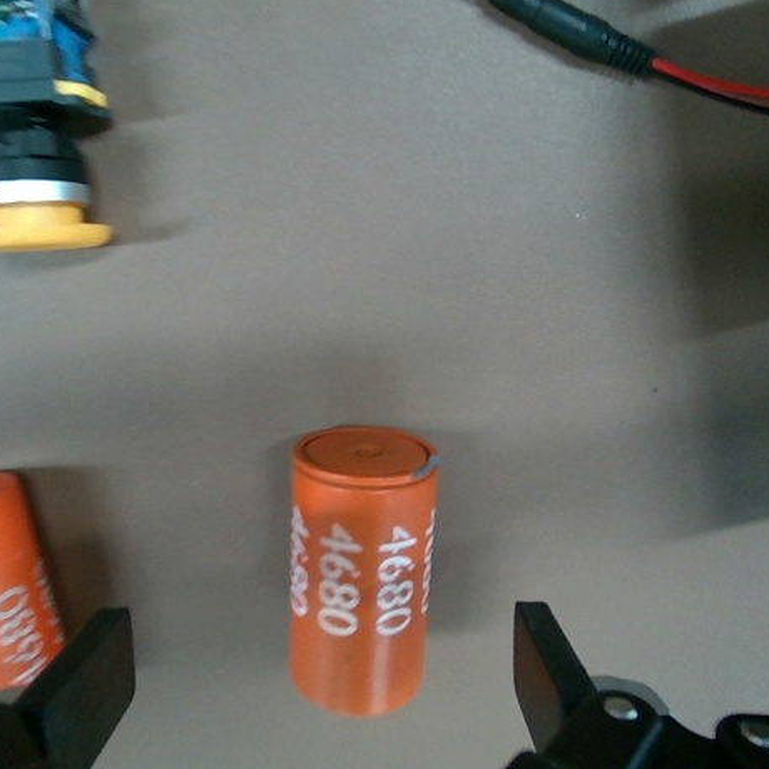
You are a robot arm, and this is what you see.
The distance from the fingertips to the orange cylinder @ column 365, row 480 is 0.037 metres.
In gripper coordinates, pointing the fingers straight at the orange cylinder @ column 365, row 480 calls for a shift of 0.010 metres right and 0.032 metres up.
